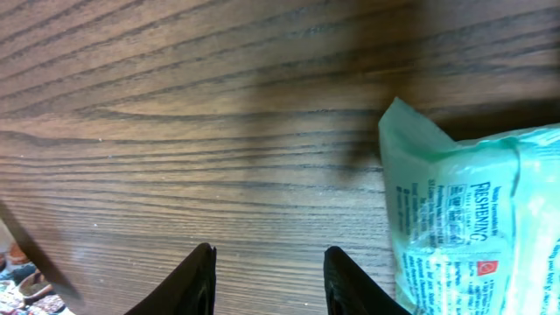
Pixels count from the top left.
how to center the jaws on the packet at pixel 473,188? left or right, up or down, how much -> Move the gripper 5.4 cm to the right and 3.1 cm up.
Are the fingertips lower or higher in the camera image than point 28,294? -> The fingertips are higher in the camera image.
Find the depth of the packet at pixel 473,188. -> 7.7 cm.
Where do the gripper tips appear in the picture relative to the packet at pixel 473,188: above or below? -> In the picture, the gripper tips are below the packet at pixel 473,188.
